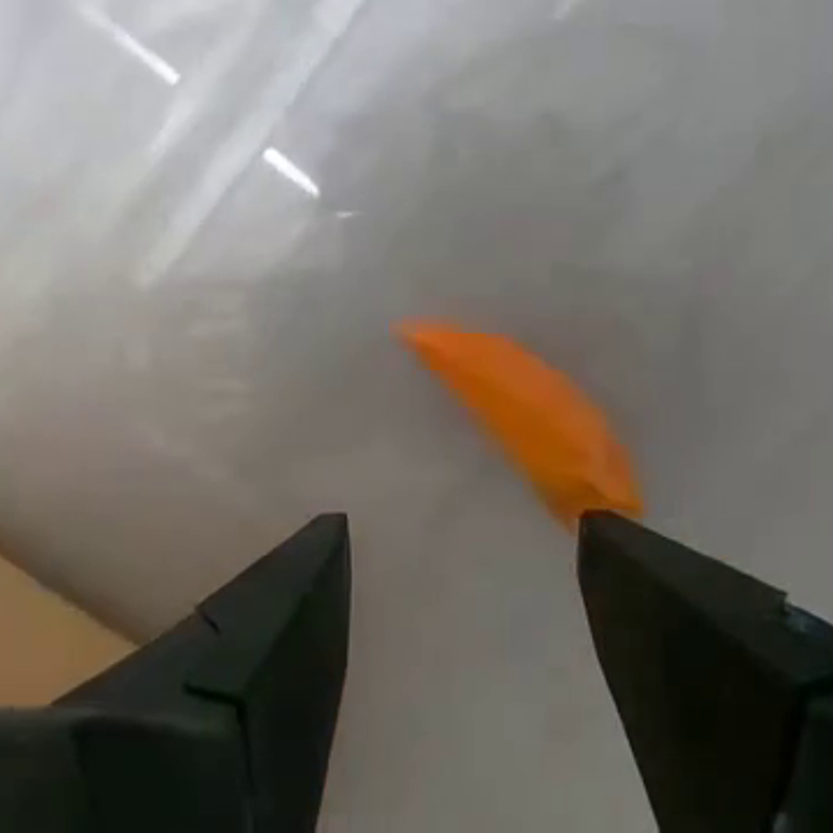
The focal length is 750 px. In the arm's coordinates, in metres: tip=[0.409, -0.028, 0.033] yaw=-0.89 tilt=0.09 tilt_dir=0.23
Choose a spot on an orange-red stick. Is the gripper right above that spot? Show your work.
Orange-red stick: at (526, 417)
Where the gripper would land: (437, 476)
Error right in the image ≈ 0.014 m
Error up in the image ≈ 0.014 m
Image right, in the arm's axes = (cos(yaw), sin(yaw)) = (cos(-0.89), sin(-0.89)) = (0.629, -0.777)
Image up, in the arm's axes = (-sin(yaw), cos(yaw)) = (0.777, 0.629)
Move = error right * image right + error up * image up = 0.014 * (0.629, -0.777) + 0.014 * (0.777, 0.629) = (0.020, -0.002) m
Target = tip + move = (0.409, -0.028) + (0.020, -0.002) = (0.429, -0.030) m
Length of the move = sqrt(0.020^2 + (-0.002)^2) = 0.02010 m
Lined up (within 0.02 m)? 0.02010 >= 0.02, so no
